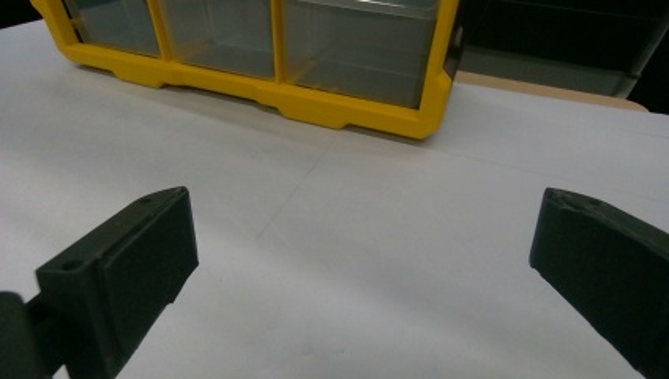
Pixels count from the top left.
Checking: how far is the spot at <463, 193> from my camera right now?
0.229 m
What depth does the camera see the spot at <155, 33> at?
0.310 m
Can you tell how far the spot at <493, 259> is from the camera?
0.187 m
